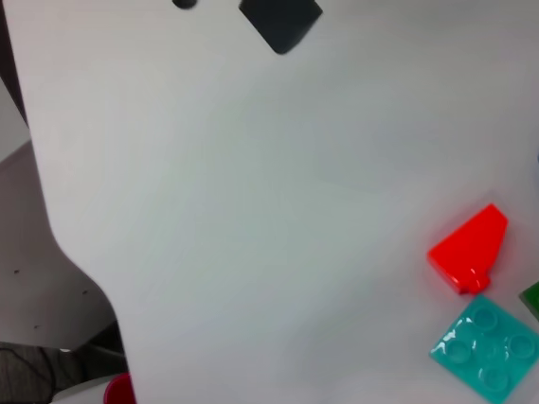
will need to grip the red wedge, how wide is it
No need to be exact.
=> From the image, the width of the red wedge is estimated at 2 centimetres.
Report the depth value at the teal block. No need to be exact.
=> The depth at the teal block is 21 centimetres.
Before I go further, how long is the red wedge? No need to be exact.
=> The overall length of the red wedge works out to 3 centimetres.
In this picture, how far from the camera is the red wedge? No need to be exact.
=> From the lens, the red wedge is about 22 centimetres away.
